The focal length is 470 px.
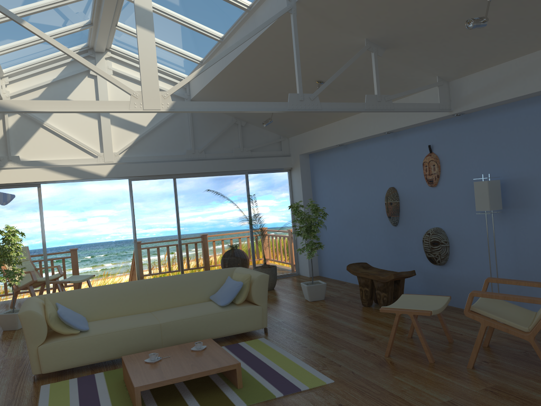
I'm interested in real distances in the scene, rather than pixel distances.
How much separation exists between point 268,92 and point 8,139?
3.85 metres

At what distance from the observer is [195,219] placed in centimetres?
795

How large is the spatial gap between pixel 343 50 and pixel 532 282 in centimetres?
289

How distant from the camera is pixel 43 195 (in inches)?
508

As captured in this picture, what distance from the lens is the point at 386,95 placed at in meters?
4.73

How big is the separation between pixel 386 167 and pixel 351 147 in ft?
2.91

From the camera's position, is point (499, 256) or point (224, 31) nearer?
point (499, 256)

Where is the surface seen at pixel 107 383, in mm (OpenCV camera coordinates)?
(-1384, 1527, 3978)

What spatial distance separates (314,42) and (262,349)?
3197 mm

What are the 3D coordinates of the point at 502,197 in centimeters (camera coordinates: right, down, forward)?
(238, -6, 481)

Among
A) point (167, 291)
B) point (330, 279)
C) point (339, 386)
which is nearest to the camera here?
point (339, 386)

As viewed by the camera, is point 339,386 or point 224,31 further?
point 224,31

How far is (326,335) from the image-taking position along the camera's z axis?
15.9 feet

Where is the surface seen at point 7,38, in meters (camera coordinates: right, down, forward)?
(-3.21, -2.01, 5.72)

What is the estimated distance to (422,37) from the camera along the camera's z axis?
4375mm

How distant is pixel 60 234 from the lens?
43.0 ft

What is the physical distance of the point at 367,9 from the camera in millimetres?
4170

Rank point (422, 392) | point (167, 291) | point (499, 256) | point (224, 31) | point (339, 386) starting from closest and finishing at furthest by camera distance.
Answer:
point (422, 392) < point (339, 386) < point (499, 256) < point (167, 291) < point (224, 31)

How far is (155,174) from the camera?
25.1 feet

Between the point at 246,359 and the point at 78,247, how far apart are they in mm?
10441

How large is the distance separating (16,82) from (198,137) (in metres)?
2.84

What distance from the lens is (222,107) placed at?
13.2 feet

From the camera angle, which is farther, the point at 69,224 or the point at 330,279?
the point at 69,224
